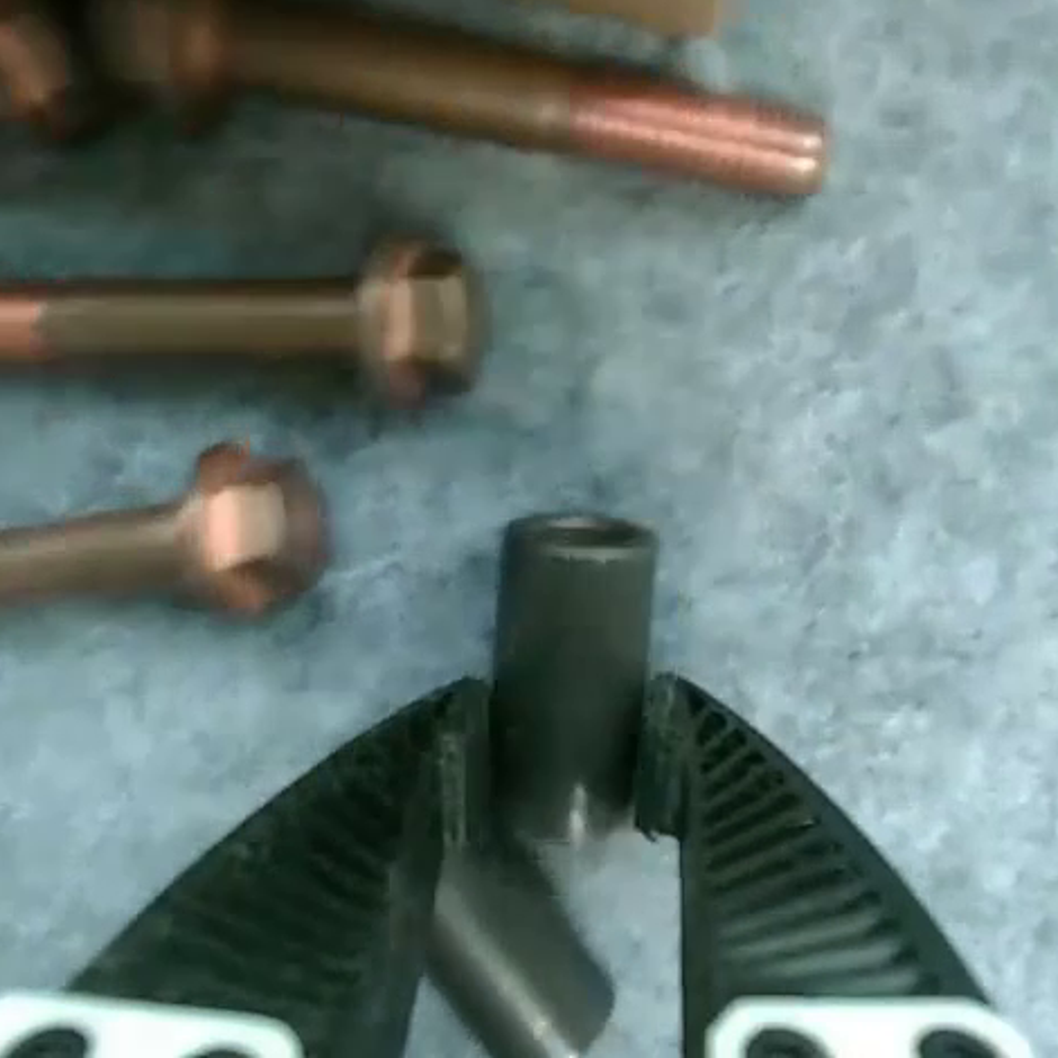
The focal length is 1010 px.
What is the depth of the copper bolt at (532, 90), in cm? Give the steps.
Physical size ~ 7.3 cm
Endpoints: (98, 26), (823, 134)
Size in pixels = sqrt((823 - 98)**2 + (134 - 26)**2) = 733 px
Distance from the camera = focal length * physical size / size in pixels = 1010 * 7.3 / 733 = 10.1 cm
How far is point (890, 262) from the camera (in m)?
0.11
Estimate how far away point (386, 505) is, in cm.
12.2
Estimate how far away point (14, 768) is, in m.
0.13
